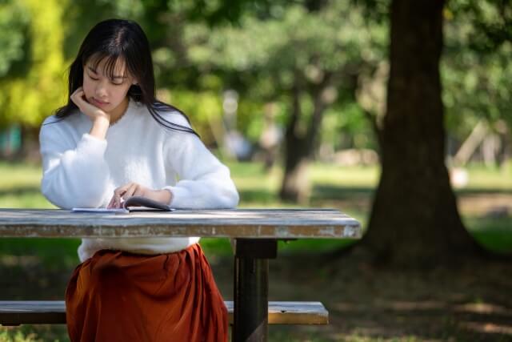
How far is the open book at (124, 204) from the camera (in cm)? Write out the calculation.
Endpoints: (71, 210), (169, 206)
Real size ≈ 31.9 cm
Size in pixels = sqrt((169 - 71)^2 + (210 - 206)^2) = 98 px
Focal length ≈ 1300 px
Distance from the camera = focal length * real size / size in pixels = 1300 * 31.9 / 98 = 423.2 cm
